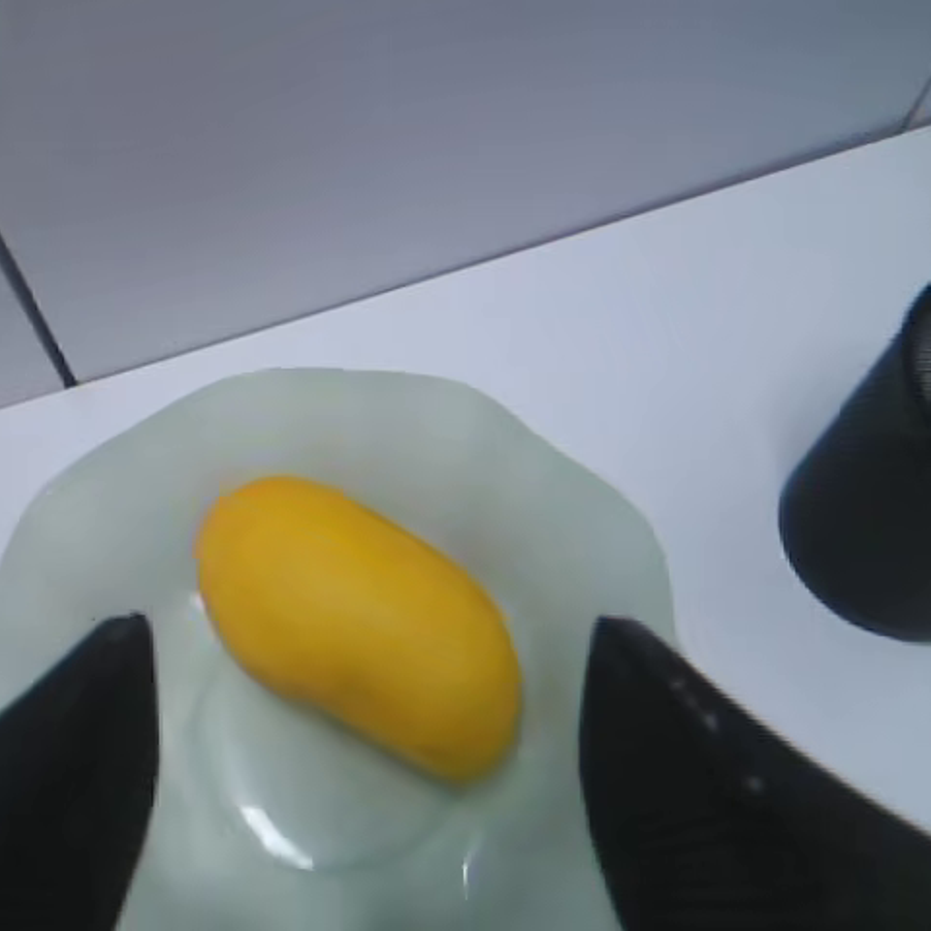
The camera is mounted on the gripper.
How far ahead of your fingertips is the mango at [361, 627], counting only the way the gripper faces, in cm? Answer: 11.7
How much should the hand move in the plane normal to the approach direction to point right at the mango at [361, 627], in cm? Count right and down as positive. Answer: [0.2, 6.7]
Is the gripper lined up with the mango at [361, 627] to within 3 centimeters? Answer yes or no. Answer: No
